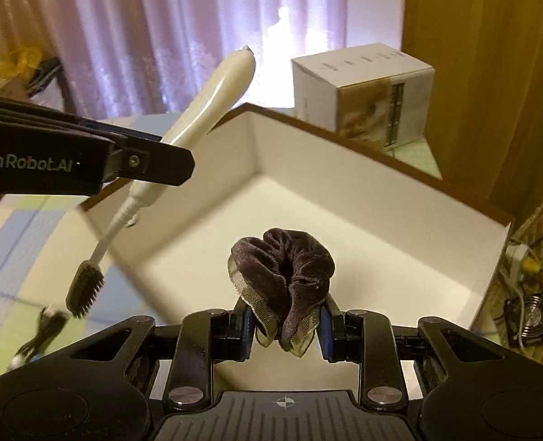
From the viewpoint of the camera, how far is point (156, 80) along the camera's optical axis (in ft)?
4.697

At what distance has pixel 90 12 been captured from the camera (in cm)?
115.5

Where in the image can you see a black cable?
(38, 338)

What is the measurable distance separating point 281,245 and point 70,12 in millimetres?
1688

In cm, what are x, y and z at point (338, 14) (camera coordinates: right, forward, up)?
(26.6, 118.5, 84.4)

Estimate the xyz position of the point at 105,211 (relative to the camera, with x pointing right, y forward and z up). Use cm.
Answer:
(-18.2, 34.0, 0.9)

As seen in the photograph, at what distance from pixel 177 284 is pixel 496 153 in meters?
0.767

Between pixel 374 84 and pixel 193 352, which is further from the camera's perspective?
pixel 374 84

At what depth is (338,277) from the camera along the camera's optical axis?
366mm

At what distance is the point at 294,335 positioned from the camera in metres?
0.111

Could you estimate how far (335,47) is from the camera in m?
1.302

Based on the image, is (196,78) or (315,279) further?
(196,78)

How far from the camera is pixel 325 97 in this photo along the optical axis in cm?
43.8

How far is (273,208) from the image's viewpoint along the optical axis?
45.3 cm

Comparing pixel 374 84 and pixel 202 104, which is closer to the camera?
pixel 202 104

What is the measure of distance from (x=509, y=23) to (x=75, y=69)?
174.2 cm

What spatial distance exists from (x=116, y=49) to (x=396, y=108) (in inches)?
52.98

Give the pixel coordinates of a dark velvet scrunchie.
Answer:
(283,276)

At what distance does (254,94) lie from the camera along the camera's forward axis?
152.0 cm
